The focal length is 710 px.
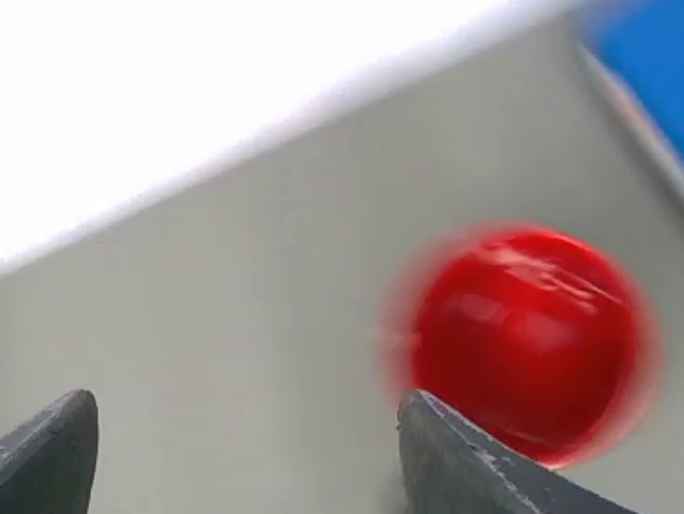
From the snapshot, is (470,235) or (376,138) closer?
(470,235)

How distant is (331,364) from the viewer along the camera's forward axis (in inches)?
17.91

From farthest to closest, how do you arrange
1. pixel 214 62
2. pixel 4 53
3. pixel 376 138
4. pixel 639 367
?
pixel 376 138
pixel 214 62
pixel 4 53
pixel 639 367

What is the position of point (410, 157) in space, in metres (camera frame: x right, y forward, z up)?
(0.042, 0.459, 0.062)

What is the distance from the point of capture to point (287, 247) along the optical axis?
48.4cm

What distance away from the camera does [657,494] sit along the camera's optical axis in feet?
1.21

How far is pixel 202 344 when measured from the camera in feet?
1.64

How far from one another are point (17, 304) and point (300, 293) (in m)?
0.28

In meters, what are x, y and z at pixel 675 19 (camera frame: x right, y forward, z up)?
(0.145, 0.335, 0.104)

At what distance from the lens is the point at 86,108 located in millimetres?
431

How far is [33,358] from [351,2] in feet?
1.25

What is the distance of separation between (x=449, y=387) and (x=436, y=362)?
12 millimetres

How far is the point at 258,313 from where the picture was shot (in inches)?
19.07

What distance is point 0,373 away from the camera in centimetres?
58.0

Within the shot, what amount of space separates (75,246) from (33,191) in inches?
2.84

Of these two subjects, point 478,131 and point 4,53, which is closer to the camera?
point 4,53

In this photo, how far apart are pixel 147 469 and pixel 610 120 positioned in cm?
37.7

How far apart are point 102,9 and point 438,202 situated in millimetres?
220

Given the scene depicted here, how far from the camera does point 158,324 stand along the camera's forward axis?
0.52 meters

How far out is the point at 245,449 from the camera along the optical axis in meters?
0.47

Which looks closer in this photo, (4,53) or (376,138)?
(4,53)

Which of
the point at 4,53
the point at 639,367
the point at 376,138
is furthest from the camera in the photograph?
the point at 376,138

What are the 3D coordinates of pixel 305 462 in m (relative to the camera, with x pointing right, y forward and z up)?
(-0.024, 0.449, -0.132)
